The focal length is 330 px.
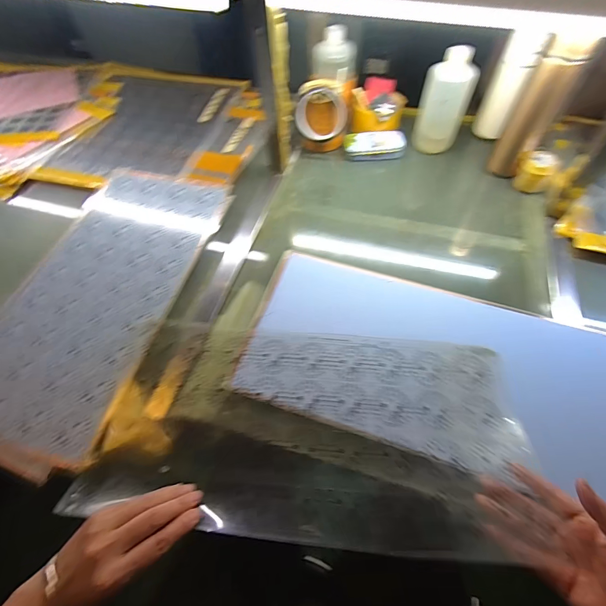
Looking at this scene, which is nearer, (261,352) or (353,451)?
(353,451)

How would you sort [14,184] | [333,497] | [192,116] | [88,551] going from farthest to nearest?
[192,116], [14,184], [333,497], [88,551]

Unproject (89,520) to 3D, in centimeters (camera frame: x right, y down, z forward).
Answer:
(-19.6, 20.1, 30.8)

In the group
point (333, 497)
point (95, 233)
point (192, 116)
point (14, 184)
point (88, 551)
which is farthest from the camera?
point (192, 116)

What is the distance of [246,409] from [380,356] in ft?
0.624

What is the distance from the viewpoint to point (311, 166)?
0.676 metres

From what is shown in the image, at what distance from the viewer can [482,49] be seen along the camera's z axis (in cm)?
110.3

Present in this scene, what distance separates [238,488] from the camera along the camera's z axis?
35.2 centimetres

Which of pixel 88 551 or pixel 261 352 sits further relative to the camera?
pixel 261 352

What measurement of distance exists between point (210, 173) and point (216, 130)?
0.148m

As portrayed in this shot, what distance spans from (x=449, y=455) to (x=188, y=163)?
2.183 ft

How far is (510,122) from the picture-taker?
603 millimetres

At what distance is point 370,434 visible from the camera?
39.3 centimetres

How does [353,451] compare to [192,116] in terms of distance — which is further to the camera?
[192,116]

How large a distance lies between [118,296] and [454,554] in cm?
53.1

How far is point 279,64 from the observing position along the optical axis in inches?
20.21

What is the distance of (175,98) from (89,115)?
0.199 metres

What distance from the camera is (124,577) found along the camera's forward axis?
0.904 feet

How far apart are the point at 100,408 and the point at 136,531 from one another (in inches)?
7.23

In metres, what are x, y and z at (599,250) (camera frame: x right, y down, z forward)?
(0.479, -0.084, 0.541)

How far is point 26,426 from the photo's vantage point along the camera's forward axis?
41.2 cm

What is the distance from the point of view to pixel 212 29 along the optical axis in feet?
4.740

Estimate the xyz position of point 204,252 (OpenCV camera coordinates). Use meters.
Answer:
(-0.164, -0.084, 0.558)
